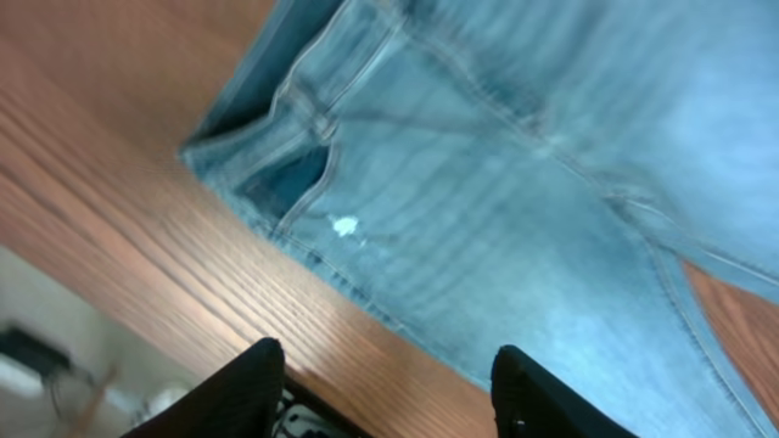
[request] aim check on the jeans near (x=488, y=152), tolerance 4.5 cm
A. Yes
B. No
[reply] B. No
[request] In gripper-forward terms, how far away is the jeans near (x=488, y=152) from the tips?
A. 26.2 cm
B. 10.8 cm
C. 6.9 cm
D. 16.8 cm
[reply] A. 26.2 cm
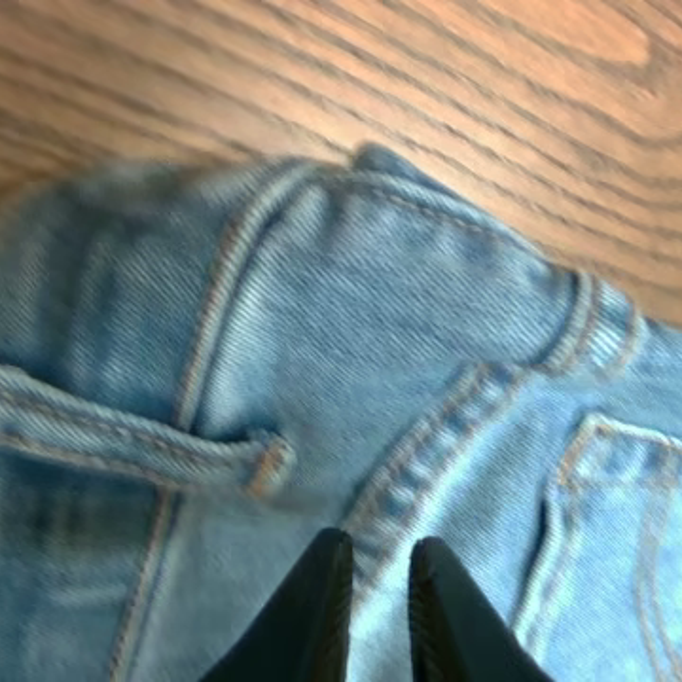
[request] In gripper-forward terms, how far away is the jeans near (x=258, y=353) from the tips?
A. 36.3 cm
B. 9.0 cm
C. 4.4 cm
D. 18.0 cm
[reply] C. 4.4 cm
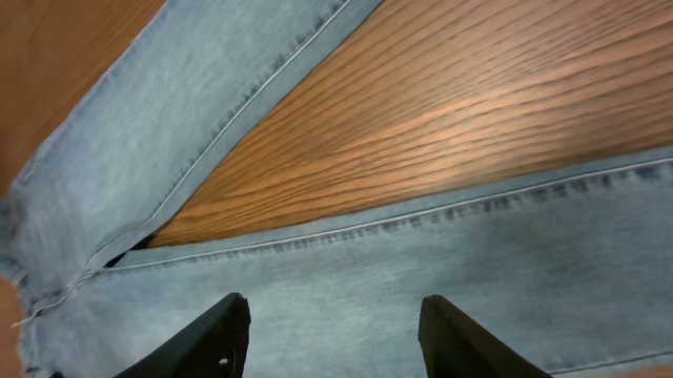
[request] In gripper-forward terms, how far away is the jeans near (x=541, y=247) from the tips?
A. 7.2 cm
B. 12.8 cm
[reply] B. 12.8 cm
